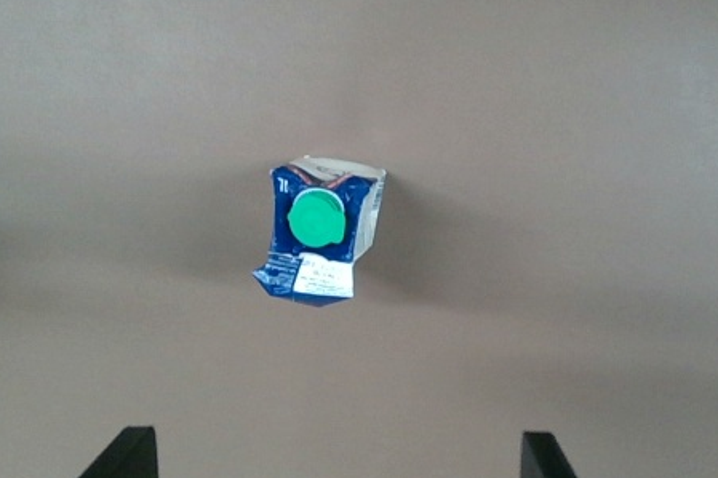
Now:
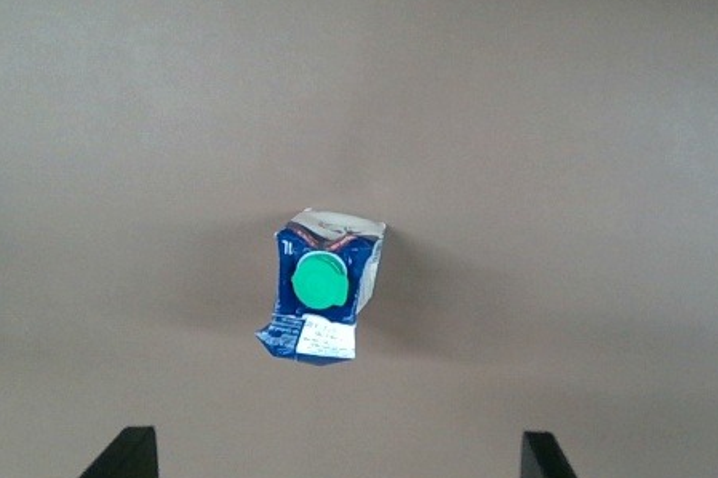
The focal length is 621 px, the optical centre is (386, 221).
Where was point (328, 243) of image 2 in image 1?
[326, 183]
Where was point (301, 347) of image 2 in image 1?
[298, 286]
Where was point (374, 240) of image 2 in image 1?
[373, 182]
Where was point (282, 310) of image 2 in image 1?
[278, 249]
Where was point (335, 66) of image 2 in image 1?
[332, 8]
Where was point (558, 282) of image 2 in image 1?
[562, 229]
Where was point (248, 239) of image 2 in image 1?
[246, 187]
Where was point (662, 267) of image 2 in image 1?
[668, 213]
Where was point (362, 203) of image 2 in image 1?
[361, 150]
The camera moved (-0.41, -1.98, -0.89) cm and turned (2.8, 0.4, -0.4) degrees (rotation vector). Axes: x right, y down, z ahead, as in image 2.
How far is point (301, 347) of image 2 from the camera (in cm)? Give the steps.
In image 1: (298, 286)
Lens distortion: small
With the camera's turn undone = (298, 286) rotated by (-2.8, -0.4, 0.4) degrees = (292, 316)
Shift in y = 316 - 347 = -31 px
Pixels from centre = 316 - 221 = 95 px
Depth = (focal length * move down - pixels from centre * move ahead) / shift = (621 * (-1.98) - 95 * (-0.89)) / (-31) = (-1229.58 - (-84.55)) / (-31) = -1145.03 / (-31) = 36.9 cm
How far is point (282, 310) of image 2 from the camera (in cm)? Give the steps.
In image 1: (278, 249)
Lens distortion: small
With the camera's turn undone = (278, 249) rotated by (-2.8, -0.4, 0.4) degrees = (273, 279)
Shift in y = 279 - 310 = -31 px
Pixels from centre = 279 - 221 = 58 px
Depth = (focal length * move down - pixels from centre * move ahead) / shift = (621 * (-1.98) - 58 * (-0.89)) / (-31) = (-1229.58 - (-51.62)) / (-31) = -1177.96 / (-31) = 38.0 cm
